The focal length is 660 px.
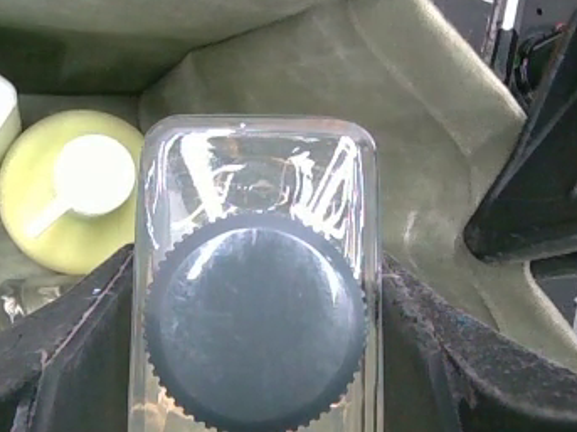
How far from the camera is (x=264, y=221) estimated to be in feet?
0.335

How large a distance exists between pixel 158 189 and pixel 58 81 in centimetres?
24.9

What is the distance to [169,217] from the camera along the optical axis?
0.397 feet

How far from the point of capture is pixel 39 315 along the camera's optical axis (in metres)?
0.102

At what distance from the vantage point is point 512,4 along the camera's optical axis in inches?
21.00

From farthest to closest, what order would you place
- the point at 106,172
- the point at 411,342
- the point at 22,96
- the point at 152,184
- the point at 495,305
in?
the point at 22,96, the point at 106,172, the point at 495,305, the point at 152,184, the point at 411,342

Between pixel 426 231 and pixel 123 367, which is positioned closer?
pixel 123 367

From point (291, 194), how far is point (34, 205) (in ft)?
0.624

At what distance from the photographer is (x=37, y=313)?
10.3 cm

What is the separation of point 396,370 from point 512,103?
104 millimetres

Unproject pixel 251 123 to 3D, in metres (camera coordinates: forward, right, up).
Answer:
(0.124, -0.007, 0.017)

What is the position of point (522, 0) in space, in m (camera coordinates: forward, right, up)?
(0.534, 0.191, 0.176)

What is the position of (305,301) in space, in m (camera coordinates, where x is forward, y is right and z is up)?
(0.101, 0.002, -0.013)

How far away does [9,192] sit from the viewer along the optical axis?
0.283 m

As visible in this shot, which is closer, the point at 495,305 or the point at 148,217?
the point at 148,217

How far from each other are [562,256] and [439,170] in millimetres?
44

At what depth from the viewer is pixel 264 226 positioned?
102 mm

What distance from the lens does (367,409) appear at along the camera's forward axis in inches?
4.66

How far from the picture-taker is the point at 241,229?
10.2 centimetres

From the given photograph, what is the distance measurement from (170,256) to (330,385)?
3.1cm

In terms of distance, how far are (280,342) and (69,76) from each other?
0.275m

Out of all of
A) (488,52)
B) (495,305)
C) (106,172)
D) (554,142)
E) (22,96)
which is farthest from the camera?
(488,52)

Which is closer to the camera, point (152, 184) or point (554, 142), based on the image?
point (152, 184)
